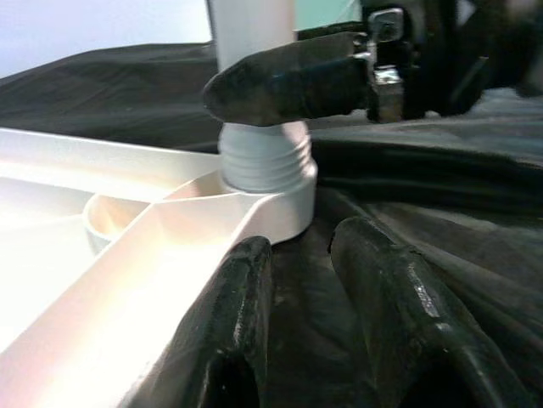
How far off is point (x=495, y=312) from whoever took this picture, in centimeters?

The depth is 13.2 centimeters.

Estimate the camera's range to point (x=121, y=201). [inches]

It's 6.7 inches away.

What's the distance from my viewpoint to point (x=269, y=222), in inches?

Estimated at 6.4 inches.

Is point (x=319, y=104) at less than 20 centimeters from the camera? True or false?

true

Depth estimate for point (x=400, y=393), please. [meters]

It's 0.062 meters away.

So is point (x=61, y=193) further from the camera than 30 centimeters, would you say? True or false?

false

